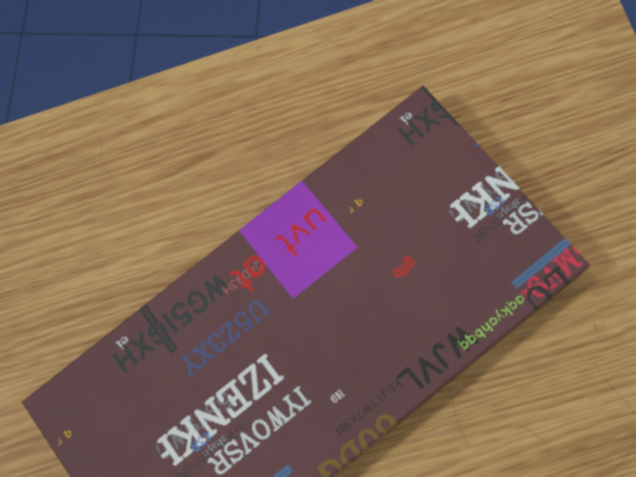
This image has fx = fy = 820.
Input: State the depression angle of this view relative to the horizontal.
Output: 74°
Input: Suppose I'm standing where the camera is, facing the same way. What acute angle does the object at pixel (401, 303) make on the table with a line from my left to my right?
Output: 38°
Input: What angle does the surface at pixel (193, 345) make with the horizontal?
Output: 0°
